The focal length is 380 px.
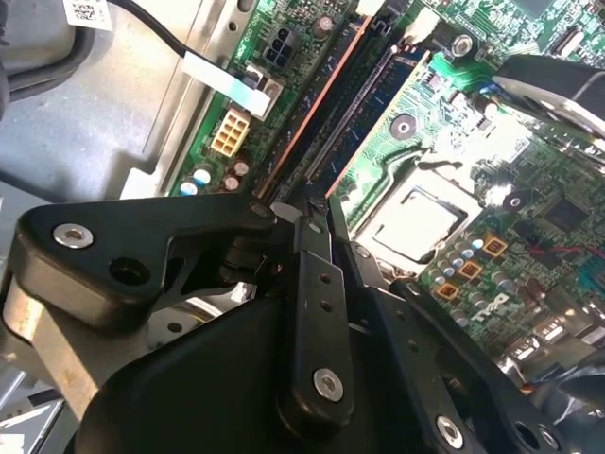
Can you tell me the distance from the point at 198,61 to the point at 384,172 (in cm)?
9.7

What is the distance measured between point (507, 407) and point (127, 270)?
0.084m

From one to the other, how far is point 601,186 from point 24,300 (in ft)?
0.788

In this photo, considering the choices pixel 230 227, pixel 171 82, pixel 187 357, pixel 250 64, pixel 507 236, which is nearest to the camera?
pixel 187 357

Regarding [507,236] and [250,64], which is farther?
[507,236]

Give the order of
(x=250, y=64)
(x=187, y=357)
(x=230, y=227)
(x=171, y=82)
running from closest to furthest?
(x=187, y=357)
(x=230, y=227)
(x=250, y=64)
(x=171, y=82)

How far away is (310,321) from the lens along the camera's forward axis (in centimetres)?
7.6

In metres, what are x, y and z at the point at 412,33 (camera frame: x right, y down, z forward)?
(0.041, -0.071, 0.137)

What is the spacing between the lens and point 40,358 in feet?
0.238

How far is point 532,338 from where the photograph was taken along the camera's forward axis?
24.5 centimetres

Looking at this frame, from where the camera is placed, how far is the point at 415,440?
6.1cm

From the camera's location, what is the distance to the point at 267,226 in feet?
0.362

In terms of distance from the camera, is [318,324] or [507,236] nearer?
[318,324]

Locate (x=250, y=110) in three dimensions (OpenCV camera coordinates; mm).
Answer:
(-20, -45, 145)

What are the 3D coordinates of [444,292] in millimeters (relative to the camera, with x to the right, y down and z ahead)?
(84, 39, 218)

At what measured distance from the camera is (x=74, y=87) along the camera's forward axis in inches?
6.94

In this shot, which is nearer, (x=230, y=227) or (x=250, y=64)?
(x=230, y=227)

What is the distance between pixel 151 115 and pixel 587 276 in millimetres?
255

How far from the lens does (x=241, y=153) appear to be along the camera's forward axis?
16.9 centimetres

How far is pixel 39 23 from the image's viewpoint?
163 mm

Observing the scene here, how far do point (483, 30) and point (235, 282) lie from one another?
14.0 centimetres

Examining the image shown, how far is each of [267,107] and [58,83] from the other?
10.2 cm

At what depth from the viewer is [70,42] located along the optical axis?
0.167 meters
